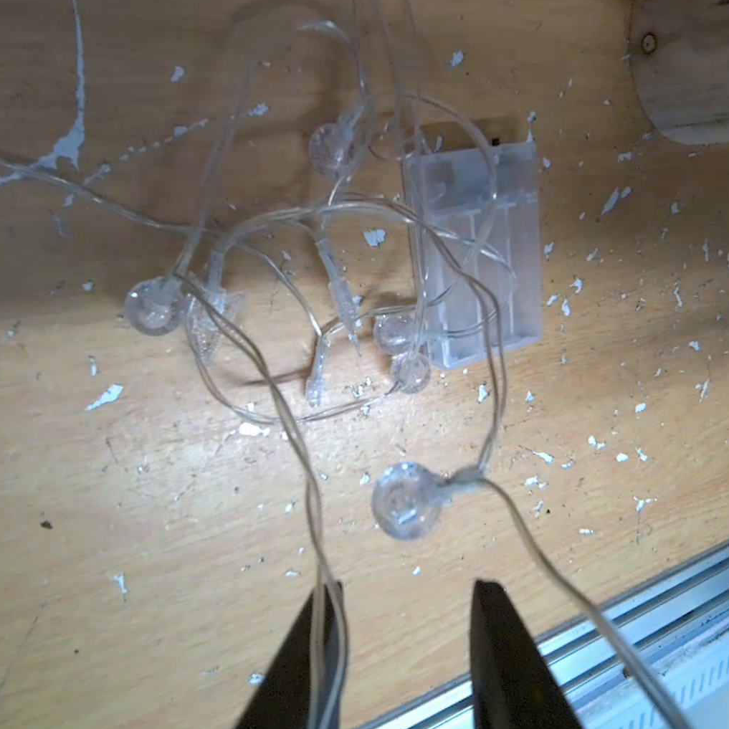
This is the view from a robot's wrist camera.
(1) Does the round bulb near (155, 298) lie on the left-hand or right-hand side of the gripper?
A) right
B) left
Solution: B
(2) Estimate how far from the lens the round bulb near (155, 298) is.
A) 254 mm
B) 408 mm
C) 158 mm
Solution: C
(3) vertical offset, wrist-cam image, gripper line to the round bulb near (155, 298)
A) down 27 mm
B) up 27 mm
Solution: B
